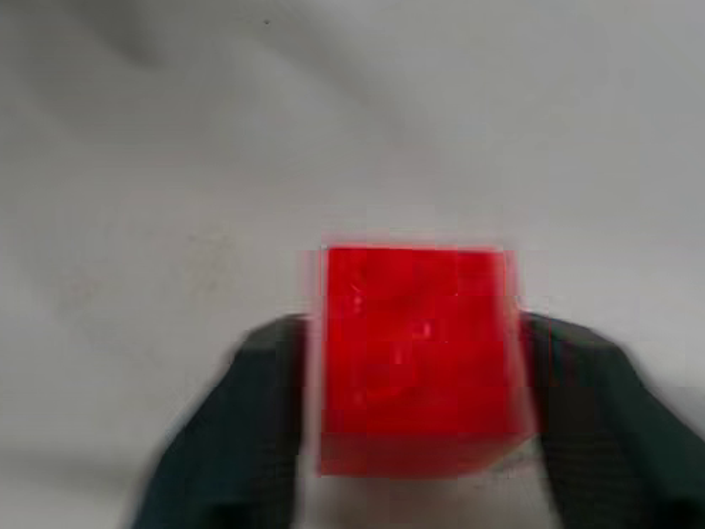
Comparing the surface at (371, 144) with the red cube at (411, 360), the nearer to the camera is the red cube at (411, 360).
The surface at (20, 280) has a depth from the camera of one hundred twenty-nine millimetres.
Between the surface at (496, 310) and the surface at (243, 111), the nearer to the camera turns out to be the surface at (496, 310).
